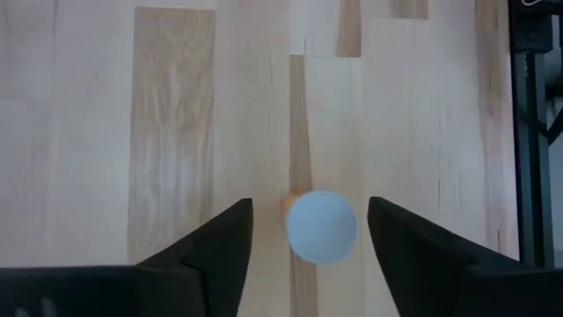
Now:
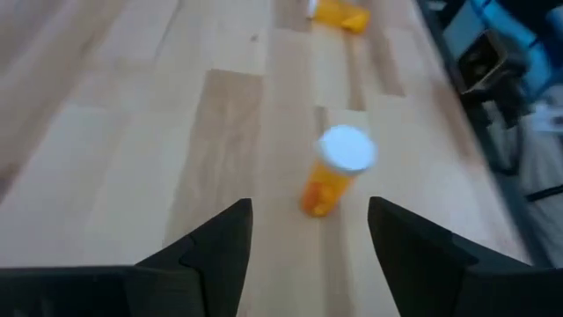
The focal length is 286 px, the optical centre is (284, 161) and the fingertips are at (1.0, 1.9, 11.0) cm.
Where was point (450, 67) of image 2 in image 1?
out of view
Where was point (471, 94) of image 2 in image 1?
[535, 6]
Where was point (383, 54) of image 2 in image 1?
out of view
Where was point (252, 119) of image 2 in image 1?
[204, 85]
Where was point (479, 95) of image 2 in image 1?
[548, 6]
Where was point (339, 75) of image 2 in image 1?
out of view
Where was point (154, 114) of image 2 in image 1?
[83, 98]
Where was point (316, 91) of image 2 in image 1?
[292, 28]
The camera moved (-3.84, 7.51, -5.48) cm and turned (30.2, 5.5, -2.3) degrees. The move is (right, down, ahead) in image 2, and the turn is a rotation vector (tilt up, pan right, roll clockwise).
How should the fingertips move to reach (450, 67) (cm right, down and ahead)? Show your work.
In image 1: out of view, so can't triangulate
Depth ≈ 28.5 cm
Right of the camera ≈ 16.8 cm
Down from the camera ≈ -9.5 cm
Offset = (right, down, depth) − fingertips = (16.8, -9.5, 28.5) − (1.0, 1.9, 11.0) = (15.8, -11.4, 17.5) cm
Between the fingers? no
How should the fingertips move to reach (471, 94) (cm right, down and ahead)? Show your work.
In image 1: (535, 6)
Lens distortion: small
Without the rotation = (535, 6) rotated by (-30.2, -5.5, 2.3) degrees = (469, 182)
Parallax in y = 182 − 94 = 88 px
Pixels from centre = 182 − 161 = 21 px
Depth = (focal length × move down − pixels from centre × move ahead) ÷ parallax = (286 × 7.51 − 21 × (-5.48)) ÷ 88 = (2147.86 − (-115.08)) ÷ 88 = 2262.94 ÷ 88 = 25.7 cm
Right of the camera ≈ 17.0 cm
Down from the camera ≈ -6.1 cm
Offset = (right, down, depth) − fingertips = (17.0, -6.1, 25.7) − (1.0, 1.9, 11.0) = (16.0, -8.0, 14.7) cm
Between the fingers? no
